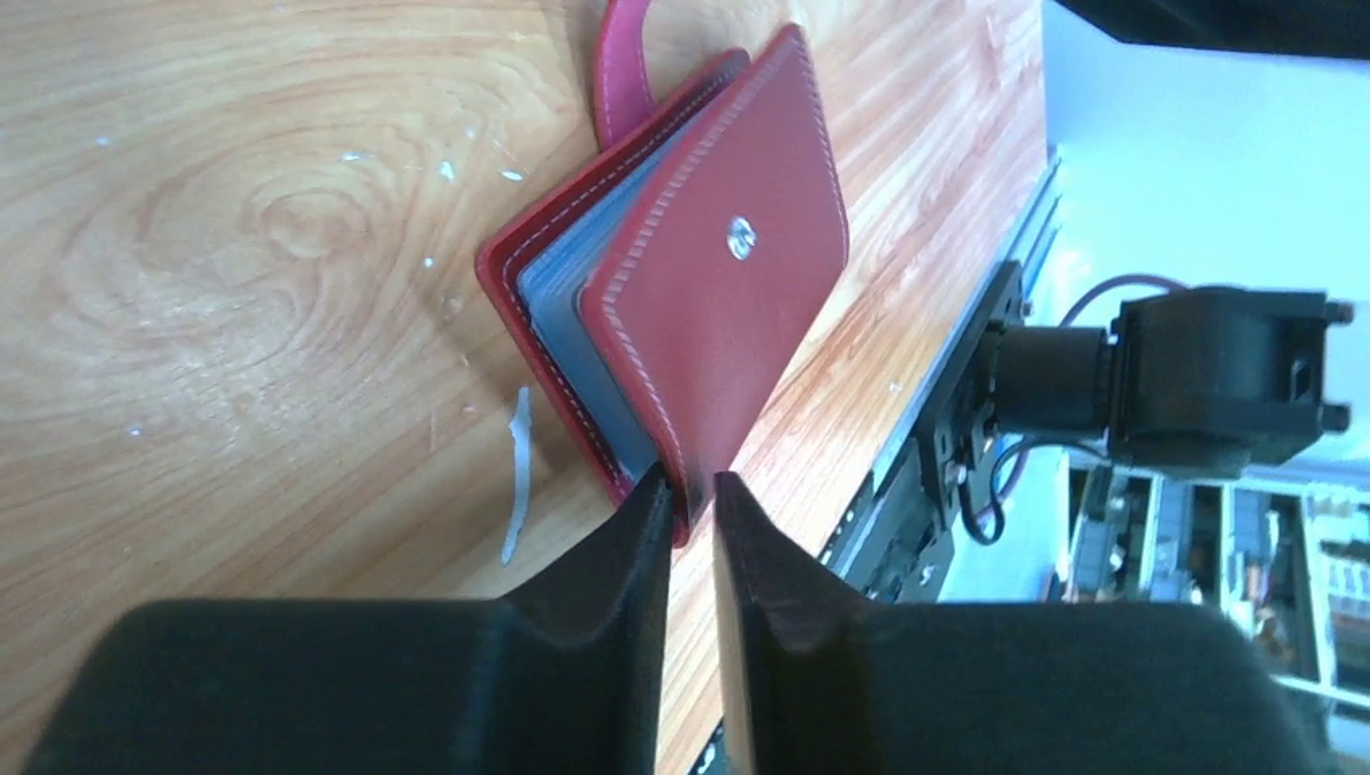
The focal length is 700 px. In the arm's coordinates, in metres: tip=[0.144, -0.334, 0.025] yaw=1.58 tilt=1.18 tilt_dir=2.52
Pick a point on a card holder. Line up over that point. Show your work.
Card holder: at (663, 273)
Spot straight below the gripper: (694, 481)
Offset right in the image ≈ -0.019 m
Offset up in the image ≈ 0.042 m
Image right, in the arm's axes = (cos(yaw), sin(yaw)) = (cos(1.58), sin(1.58)) = (-0.009, 1.000)
Image up, in the arm's axes = (-sin(yaw), cos(yaw)) = (-1.000, -0.009)
Move = offset right × image right + offset up × image up = -0.019 × (-0.009, 1.000) + 0.042 × (-1.000, -0.009) = (-0.042, -0.019) m
New position = tip + move = (0.144, -0.334) + (-0.042, -0.019) = (0.102, -0.353) m
Length of the move = √((-0.042)² + (-0.019)²) = 0.046 m
Lined up already (within 0.02 m)? 0.046 ≥ 0.02, so no
